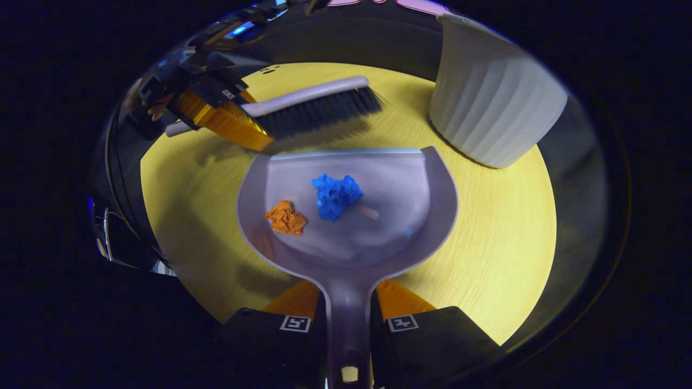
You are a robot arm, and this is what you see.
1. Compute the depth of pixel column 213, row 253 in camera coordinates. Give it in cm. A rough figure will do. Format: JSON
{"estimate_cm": 15}
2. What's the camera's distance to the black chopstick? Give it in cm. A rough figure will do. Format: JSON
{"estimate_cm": null}
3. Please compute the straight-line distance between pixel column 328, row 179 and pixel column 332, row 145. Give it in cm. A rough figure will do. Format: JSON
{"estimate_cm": 7}
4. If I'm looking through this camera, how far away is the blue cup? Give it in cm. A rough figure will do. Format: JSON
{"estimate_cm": null}
